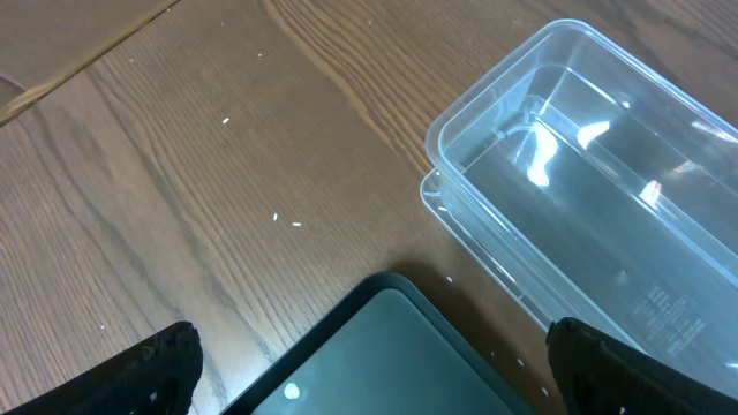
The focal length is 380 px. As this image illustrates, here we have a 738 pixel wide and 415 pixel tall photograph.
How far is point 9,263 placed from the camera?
1.152 feet

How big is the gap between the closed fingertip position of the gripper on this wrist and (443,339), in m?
0.214

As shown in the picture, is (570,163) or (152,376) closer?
(152,376)

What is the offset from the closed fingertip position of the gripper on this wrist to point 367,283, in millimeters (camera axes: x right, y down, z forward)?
(-3, 26, 208)

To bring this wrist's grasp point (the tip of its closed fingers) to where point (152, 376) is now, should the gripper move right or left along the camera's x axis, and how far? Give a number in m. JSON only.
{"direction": "left", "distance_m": 0.046}

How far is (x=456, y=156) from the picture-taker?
0.936ft

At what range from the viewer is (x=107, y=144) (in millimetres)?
376

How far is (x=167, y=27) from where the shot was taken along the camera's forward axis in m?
0.411

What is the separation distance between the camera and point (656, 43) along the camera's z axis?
0.343 metres

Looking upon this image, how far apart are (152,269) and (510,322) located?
1.016 feet

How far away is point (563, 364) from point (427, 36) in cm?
35.2

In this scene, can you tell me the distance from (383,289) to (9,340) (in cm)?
33.6

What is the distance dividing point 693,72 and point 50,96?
640mm

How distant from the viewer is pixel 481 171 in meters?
0.325

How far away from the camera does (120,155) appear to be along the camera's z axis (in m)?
0.371

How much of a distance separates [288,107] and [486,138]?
0.617 feet

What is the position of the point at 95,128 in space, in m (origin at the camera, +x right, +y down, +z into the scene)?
(-0.286, -0.083, 0.383)

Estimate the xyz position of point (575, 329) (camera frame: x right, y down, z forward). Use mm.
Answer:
(45, 27, 82)

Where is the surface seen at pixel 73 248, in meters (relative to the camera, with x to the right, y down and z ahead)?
(-0.281, 0.038, 0.349)

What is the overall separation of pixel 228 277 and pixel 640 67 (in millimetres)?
337

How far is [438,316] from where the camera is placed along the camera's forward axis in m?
0.293

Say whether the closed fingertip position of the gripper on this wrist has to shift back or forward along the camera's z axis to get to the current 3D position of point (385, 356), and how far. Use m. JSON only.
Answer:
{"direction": "forward", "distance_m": 0.196}

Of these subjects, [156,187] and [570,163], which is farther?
[156,187]

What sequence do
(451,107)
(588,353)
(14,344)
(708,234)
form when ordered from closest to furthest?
(588,353), (451,107), (708,234), (14,344)

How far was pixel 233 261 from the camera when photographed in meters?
0.328

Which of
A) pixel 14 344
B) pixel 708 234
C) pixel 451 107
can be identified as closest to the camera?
pixel 451 107

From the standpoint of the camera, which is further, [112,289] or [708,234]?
[112,289]
